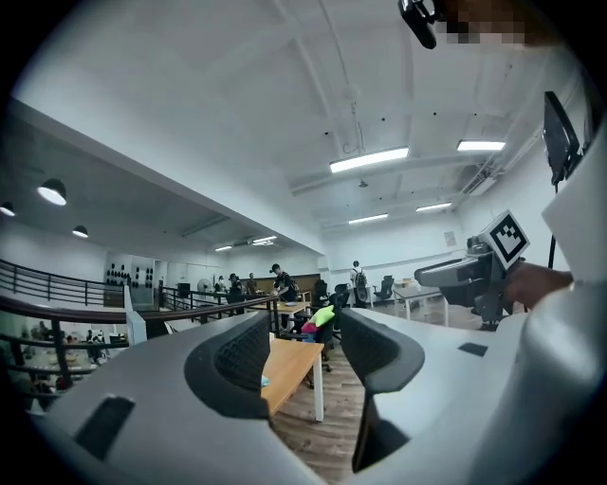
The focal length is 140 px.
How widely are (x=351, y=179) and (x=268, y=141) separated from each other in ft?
6.41

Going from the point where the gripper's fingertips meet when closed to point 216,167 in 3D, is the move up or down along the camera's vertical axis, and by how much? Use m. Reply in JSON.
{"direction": "up", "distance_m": 0.957}

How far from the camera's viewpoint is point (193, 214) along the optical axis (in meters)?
4.01

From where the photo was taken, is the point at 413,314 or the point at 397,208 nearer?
the point at 413,314

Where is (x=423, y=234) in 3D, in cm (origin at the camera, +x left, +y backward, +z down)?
(-444.2, -443.4, -22.9)

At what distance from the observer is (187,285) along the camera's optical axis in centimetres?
400.6

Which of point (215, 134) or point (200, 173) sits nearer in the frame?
point (200, 173)

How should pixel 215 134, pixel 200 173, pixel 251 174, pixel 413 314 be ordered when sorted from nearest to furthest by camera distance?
1. pixel 200 173
2. pixel 215 134
3. pixel 251 174
4. pixel 413 314

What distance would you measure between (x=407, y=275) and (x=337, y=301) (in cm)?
440.5

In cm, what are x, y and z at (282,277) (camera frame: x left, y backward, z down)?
(51.1, -324.1, 85.0)

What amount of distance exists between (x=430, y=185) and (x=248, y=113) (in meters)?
5.04

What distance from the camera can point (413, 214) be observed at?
465.3cm

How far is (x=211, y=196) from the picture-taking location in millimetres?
1377

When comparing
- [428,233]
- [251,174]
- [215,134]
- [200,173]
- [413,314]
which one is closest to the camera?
[200,173]

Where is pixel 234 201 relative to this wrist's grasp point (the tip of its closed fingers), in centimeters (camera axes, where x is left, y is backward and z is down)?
(91.2, -161.5, -56.7)

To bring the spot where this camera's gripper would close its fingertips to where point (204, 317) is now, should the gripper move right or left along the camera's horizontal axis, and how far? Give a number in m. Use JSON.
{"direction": "left", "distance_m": 0.982}

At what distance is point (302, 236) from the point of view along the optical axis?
375.9cm

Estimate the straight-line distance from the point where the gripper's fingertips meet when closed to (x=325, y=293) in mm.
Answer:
5579

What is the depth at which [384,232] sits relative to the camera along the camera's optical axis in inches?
196.06

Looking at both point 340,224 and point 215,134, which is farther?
point 340,224

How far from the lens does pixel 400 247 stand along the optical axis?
4697mm

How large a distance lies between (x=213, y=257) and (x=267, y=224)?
4580mm

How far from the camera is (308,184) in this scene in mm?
3319

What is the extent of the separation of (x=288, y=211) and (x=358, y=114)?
239.1 centimetres

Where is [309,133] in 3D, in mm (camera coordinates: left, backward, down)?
(-97, -2178, -1903)

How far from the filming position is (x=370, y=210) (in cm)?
466.0

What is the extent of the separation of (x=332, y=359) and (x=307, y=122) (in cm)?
388.9
